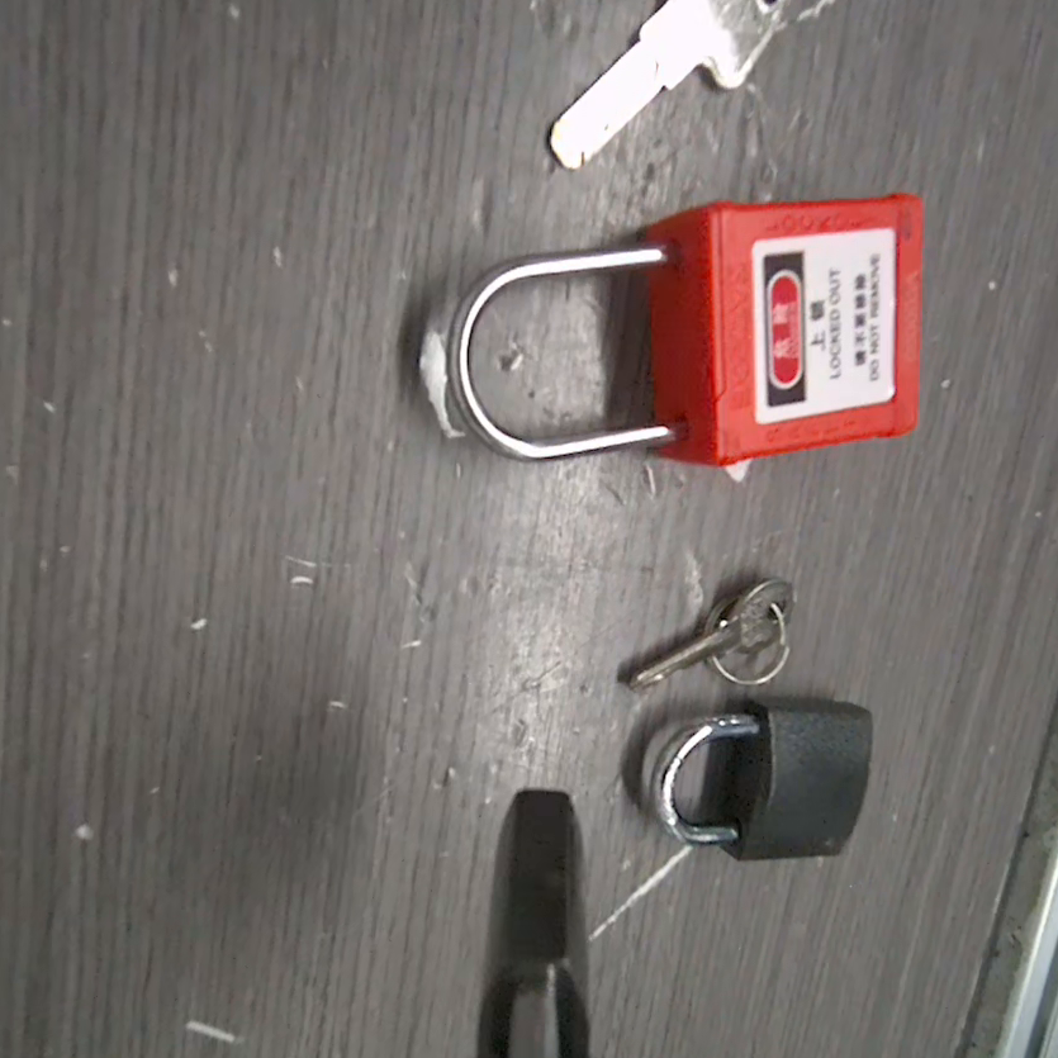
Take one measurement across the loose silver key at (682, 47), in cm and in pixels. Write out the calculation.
Physical size ≈ 2.1 cm
Opposite edges: (642, 25), (743, 83)
Apparent size = sqrt((743 - 642)^2 + (83 - 25)^2) = 116 px
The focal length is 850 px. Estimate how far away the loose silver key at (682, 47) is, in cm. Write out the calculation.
Depth = focal length * physical size / apparent size = 850 * 2.1 / 116 = 15.4 cm
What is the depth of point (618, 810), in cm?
17.5
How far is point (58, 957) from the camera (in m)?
0.138
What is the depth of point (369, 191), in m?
0.131
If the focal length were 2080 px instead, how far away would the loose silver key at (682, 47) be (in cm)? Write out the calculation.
Depth = focal length * physical size / apparent size = 2080 * 2.1 / 116 = 37.7 cm
